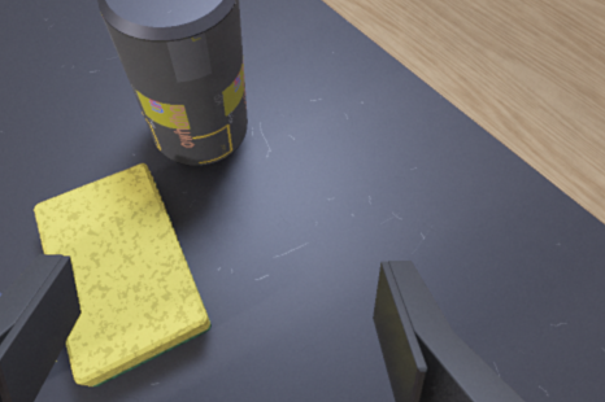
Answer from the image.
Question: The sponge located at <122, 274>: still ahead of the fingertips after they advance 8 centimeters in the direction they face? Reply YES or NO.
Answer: YES

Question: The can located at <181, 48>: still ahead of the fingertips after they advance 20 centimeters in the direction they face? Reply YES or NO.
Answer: NO

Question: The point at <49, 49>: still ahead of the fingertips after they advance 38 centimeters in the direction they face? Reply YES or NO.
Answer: NO

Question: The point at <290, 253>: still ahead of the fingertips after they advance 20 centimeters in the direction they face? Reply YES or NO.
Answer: NO

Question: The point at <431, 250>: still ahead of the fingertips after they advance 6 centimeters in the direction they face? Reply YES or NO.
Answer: YES

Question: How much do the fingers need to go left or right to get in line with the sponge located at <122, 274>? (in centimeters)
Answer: left 6.9 centimeters

